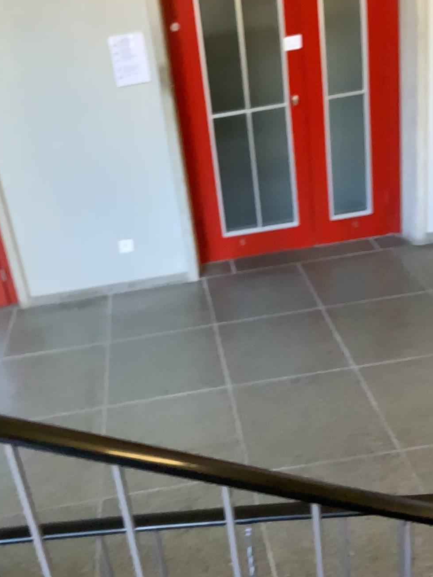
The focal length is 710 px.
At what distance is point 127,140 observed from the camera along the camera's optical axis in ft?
15.1

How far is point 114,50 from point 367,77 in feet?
5.54

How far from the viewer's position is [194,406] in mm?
3688

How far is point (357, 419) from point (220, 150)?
2229 mm

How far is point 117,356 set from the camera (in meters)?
4.21

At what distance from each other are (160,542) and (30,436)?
186 cm

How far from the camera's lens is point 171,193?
15.8 feet

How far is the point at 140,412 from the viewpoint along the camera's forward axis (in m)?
3.68

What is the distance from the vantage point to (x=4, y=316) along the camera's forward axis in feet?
16.0

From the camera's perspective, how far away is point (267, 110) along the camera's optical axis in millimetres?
4826

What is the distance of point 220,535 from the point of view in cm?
279

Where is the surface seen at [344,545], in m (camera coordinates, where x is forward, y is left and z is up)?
(2.75, -0.48, -0.97)

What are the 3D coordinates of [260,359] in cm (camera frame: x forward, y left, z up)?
(403, -25, -40)

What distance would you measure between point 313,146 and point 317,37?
2.37ft

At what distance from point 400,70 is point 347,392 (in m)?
2.22

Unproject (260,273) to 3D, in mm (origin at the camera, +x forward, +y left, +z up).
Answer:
(5002, -307, 107)

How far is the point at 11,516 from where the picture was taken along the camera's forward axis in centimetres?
311
